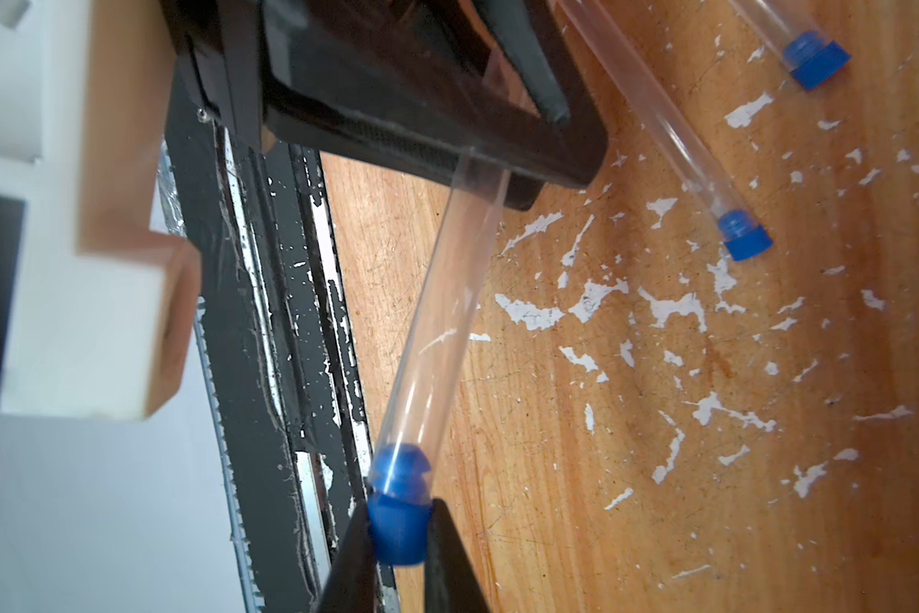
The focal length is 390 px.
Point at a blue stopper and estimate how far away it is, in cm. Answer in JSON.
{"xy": [816, 56], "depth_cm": 17.3}
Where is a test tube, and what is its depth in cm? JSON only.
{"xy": [765, 3], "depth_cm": 18.5}
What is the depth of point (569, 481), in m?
0.233
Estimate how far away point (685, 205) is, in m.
0.203
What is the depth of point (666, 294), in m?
0.210
